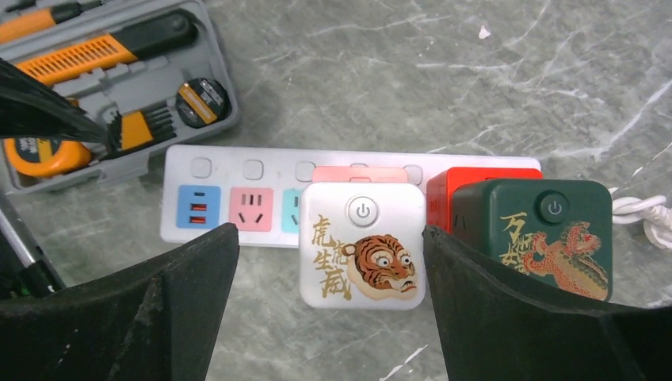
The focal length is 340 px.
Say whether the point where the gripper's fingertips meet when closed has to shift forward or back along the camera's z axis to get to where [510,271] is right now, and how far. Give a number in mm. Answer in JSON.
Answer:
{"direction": "back", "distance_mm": 57}

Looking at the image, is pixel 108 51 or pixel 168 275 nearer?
pixel 168 275

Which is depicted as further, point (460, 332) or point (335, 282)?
point (335, 282)

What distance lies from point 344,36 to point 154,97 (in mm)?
176

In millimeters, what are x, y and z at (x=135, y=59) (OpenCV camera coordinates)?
(-184, -115, 304)

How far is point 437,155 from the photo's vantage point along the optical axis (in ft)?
0.934

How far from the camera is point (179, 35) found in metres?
0.297

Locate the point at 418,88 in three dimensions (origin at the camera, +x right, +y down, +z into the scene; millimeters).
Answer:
(69, -90, 309)

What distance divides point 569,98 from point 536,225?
0.219m

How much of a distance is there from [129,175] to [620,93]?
427 millimetres

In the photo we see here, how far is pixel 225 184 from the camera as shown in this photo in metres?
0.272

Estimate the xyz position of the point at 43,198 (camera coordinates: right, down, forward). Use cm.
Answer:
(-26.9, 0.8, 30.6)

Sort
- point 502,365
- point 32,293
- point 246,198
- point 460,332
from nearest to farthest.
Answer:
point 502,365 < point 460,332 < point 246,198 < point 32,293

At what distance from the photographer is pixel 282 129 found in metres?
0.307

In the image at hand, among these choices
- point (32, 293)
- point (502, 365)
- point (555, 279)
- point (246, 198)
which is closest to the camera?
point (502, 365)

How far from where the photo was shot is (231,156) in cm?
27.4

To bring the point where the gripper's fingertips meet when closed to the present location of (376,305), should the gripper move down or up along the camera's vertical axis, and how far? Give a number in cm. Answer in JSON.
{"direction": "down", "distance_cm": 3.2}

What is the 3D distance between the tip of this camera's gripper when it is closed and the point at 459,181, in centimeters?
8.3

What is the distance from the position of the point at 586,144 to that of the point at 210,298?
0.328 meters

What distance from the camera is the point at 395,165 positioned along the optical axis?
27.8cm

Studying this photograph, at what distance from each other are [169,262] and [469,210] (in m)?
0.130

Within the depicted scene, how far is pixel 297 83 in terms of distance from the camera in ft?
1.022

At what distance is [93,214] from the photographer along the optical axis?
303 mm

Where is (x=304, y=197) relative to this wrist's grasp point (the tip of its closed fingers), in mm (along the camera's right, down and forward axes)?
(-11, -15, 3)

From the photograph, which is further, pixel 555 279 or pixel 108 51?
pixel 108 51

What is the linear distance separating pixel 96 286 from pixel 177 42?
0.283 m

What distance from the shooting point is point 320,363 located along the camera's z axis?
0.287 metres
